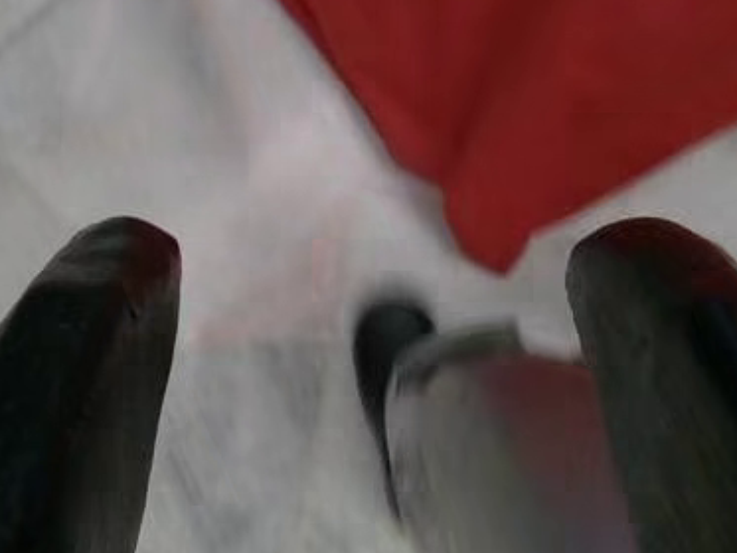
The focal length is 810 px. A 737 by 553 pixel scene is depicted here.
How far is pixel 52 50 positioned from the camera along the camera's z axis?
58.8 centimetres

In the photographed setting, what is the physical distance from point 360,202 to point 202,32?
0.179 metres

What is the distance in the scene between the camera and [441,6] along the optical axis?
46.6 centimetres

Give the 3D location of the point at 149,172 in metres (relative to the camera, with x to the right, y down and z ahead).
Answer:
(-0.170, -0.081, 0.600)

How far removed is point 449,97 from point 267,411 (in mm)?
280

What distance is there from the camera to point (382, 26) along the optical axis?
1.683 ft

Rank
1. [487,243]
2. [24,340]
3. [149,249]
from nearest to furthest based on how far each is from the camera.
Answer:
[24,340], [149,249], [487,243]

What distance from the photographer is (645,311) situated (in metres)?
0.084

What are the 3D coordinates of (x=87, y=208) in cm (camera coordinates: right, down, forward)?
(-21.7, -5.3, 60.0)

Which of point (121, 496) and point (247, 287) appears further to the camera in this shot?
point (247, 287)

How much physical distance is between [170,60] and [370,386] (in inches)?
11.44

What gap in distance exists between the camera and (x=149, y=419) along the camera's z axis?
9.0 cm

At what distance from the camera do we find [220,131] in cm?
59.9

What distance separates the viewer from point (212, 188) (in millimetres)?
602

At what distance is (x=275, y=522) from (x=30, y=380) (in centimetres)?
59.5

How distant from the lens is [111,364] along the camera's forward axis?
0.069 metres

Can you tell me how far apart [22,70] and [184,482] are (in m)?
0.344

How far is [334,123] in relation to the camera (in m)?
0.601

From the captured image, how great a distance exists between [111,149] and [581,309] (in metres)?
0.552

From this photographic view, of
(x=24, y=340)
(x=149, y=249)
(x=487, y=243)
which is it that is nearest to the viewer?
(x=24, y=340)

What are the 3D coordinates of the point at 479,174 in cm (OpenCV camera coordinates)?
(7.0, -6.6, 51.3)
